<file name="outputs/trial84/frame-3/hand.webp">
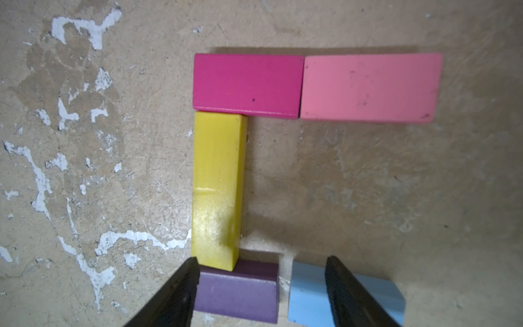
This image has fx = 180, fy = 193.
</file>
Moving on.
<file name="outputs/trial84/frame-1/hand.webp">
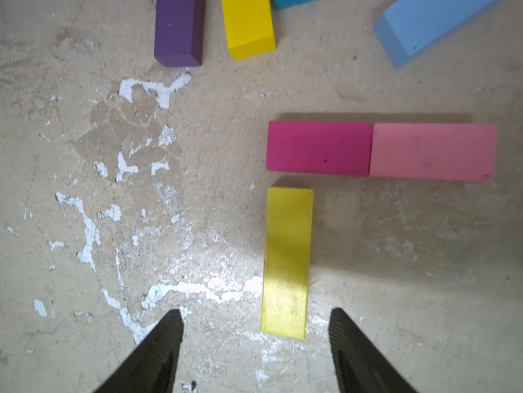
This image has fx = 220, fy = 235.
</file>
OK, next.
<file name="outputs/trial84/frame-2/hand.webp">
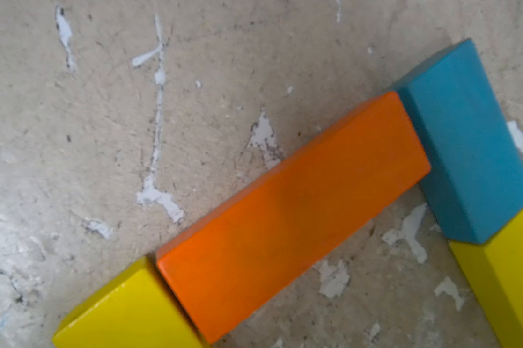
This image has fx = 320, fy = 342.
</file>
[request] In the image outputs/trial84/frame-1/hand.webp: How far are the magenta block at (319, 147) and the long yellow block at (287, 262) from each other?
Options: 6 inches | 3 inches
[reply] 3 inches
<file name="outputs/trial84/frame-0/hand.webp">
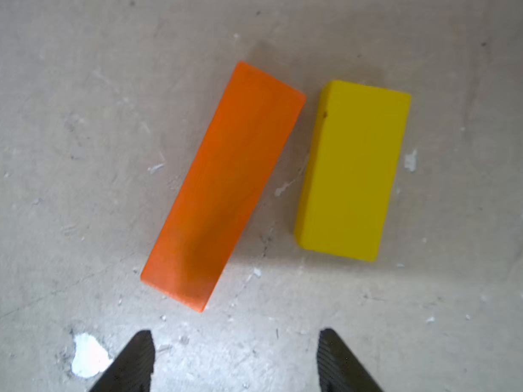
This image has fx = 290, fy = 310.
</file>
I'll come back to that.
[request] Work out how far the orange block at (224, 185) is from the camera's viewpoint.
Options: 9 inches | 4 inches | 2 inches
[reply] 4 inches
